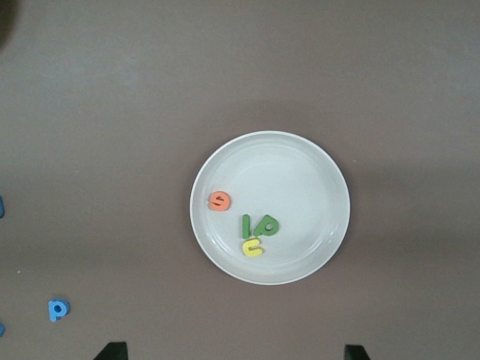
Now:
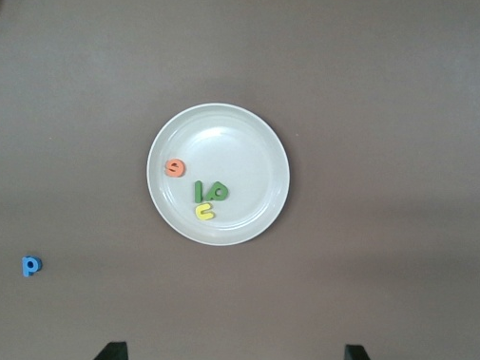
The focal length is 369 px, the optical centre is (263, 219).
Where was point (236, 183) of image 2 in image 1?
[287, 216]
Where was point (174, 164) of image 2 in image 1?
[219, 198]
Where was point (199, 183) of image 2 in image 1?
[246, 217]
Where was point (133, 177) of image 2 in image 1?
[172, 211]
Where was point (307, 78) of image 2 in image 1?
[368, 99]
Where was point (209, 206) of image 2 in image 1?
[258, 242]
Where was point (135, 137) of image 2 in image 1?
[173, 168]
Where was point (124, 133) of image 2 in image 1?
[160, 164]
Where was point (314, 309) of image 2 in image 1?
[369, 344]
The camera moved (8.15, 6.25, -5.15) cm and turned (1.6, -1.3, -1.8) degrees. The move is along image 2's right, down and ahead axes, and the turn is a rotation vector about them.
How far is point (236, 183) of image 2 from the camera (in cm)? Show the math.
In image 1: (287, 216)
Lens distortion: small
Without the rotation = (287, 216) rotated by (-1.6, 1.3, 1.8) degrees = (295, 227)
Shift in x = 295 - 236 = 59 px
Pixels from centre = 295 - 263 = 32 px
Depth = (focal length · move right - pixels from centre · move ahead) / shift = (369 · 8.15 - 32 · (-5.15)) / 59 = (3007.35 - (-164.8)) / 59 = 3172.15 / 59 = 53.8 cm
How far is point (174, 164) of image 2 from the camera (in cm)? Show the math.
In image 1: (219, 198)
Lens distortion: small
Without the rotation = (219, 198) rotated by (-1.6, 1.3, 1.8) degrees = (228, 207)
Shift in x = 228 - 174 = 54 px
Pixels from centre = 228 - 263 = -35 px
Depth = (focal length · move right - pixels from centre · move ahead) / shift = (369 · 8.15 - (-35) · (-5.15)) / 54 = (3007.35 - 180.25) / 54 = 2827.1 / 54 = 52.4 cm
